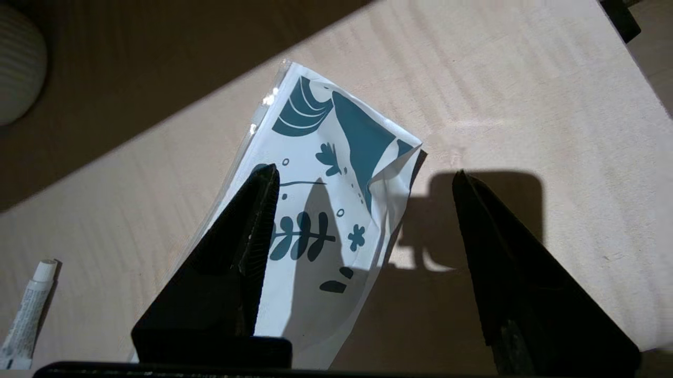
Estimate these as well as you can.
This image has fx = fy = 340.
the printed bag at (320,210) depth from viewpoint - 18 centimeters.
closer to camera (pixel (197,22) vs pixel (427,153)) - Pixel (427,153).
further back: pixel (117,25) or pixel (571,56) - Pixel (117,25).
